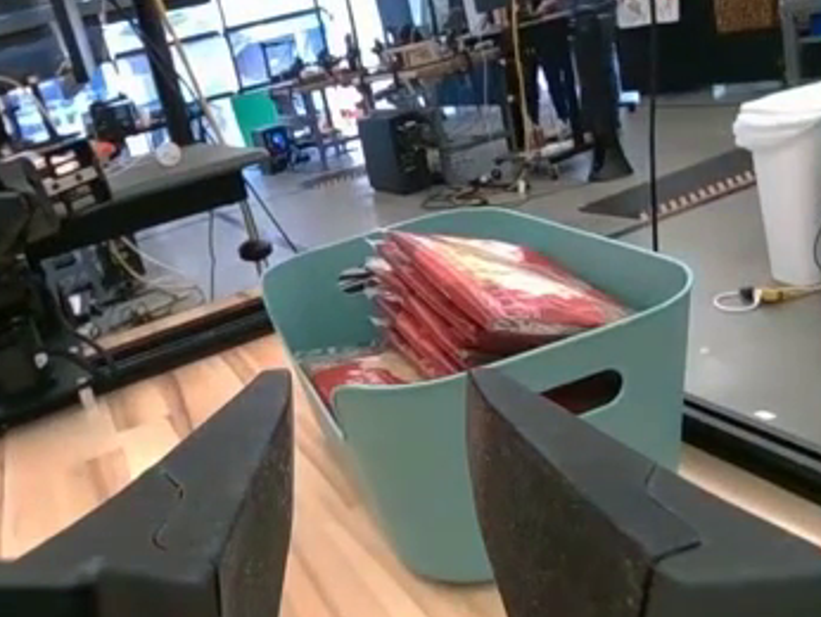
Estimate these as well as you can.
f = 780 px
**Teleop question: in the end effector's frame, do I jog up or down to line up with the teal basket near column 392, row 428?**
To aim directly at the teal basket near column 392, row 428, the end effector must shift, in its own frame, down.

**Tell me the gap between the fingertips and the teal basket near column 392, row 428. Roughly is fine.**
The distance separating the teal basket near column 392, row 428 from the fingertips is 23 cm.

